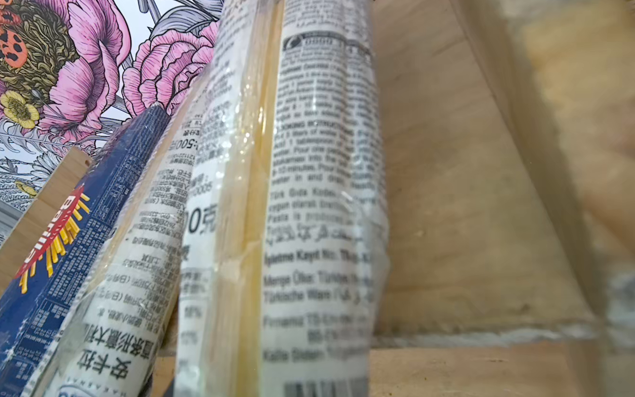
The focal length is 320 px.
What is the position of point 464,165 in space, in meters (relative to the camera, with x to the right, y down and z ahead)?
(0.049, -0.011, 0.119)

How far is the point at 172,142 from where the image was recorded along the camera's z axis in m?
0.19

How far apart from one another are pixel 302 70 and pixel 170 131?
0.15m

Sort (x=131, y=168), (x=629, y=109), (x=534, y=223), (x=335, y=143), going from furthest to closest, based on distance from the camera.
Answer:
(x=131, y=168)
(x=534, y=223)
(x=335, y=143)
(x=629, y=109)

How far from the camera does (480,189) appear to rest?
112 mm

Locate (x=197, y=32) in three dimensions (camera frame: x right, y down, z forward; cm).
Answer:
(-16.9, -21.7, 42.0)

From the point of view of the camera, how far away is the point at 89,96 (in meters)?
0.46

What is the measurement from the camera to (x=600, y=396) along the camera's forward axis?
135mm

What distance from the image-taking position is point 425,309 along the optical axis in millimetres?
101

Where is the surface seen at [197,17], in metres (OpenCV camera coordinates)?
(-0.163, -0.229, 0.408)

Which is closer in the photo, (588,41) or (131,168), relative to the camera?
(588,41)

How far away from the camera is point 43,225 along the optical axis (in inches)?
11.04

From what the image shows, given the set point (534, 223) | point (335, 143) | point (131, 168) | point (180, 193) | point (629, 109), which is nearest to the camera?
point (629, 109)

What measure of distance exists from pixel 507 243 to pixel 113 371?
0.15 metres

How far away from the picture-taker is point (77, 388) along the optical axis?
11.5cm

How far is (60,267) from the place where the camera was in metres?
0.19

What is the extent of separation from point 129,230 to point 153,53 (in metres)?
0.38

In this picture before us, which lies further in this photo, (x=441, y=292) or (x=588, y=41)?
(x=441, y=292)

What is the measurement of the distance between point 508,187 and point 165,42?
46.4 centimetres

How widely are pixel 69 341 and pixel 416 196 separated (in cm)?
15.5

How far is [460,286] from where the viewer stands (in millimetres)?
99

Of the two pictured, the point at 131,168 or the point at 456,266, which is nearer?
the point at 456,266
